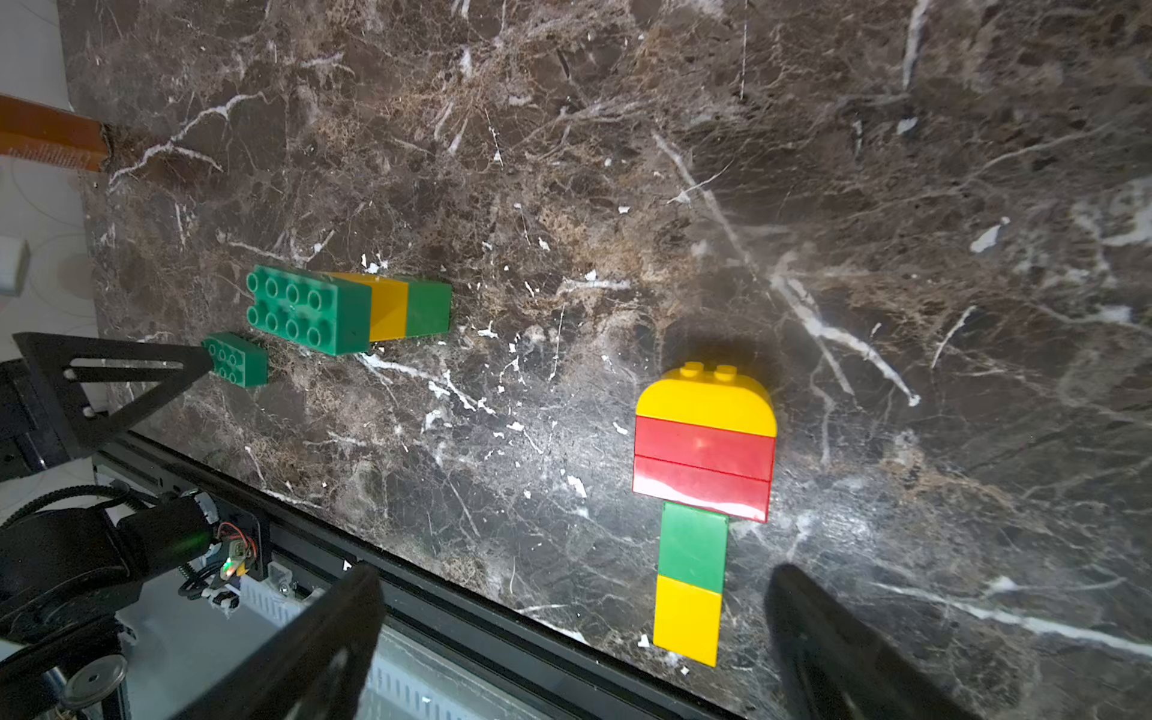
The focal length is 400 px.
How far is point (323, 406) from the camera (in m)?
0.35
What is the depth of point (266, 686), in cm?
6.2
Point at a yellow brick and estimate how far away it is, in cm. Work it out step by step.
Location: (686, 631)
Edges: (684, 655), (690, 584)
Size in the image = √((690 − 684)² + (655 − 584)²) = 71 px
Actual size ≈ 3.7 cm
Distance = focal length × actual size / size in the image = 400 × 3.7 / 71 = 20.8 cm
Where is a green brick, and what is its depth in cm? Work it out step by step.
Location: (314, 308)
Edges: (300, 343), (318, 273)
Size in the image = √((318 − 300)² + (343 − 273)²) = 72 px
Actual size ≈ 3.5 cm
Distance = focal length × actual size / size in the image = 400 × 3.5 / 72 = 19.4 cm
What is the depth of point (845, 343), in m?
0.19
